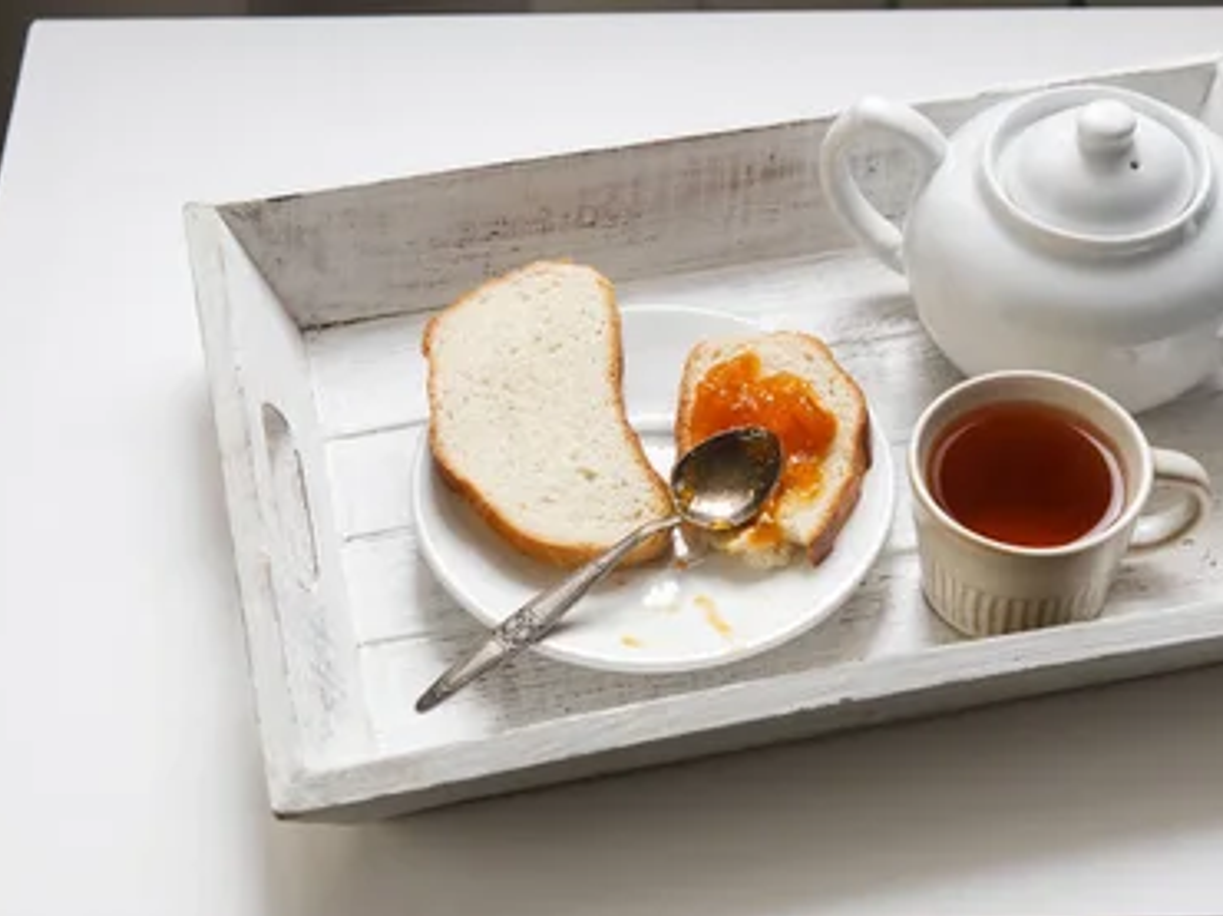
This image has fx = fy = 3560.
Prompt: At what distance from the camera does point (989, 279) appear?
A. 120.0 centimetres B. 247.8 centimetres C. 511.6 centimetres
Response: A

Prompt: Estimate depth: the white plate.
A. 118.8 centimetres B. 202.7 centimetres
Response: A

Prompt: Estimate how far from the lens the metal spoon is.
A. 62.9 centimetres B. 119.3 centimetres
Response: B

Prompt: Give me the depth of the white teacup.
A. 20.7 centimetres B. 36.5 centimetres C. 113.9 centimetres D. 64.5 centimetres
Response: C

